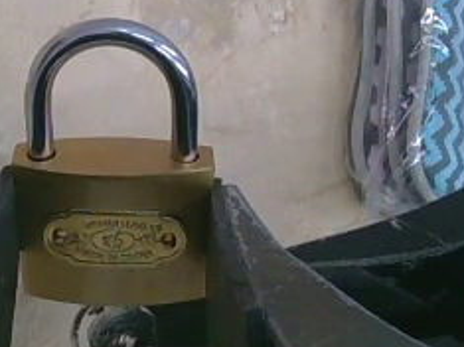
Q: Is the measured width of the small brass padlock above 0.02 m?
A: yes
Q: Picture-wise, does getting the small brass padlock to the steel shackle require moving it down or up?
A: up
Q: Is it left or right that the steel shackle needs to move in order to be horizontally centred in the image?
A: right
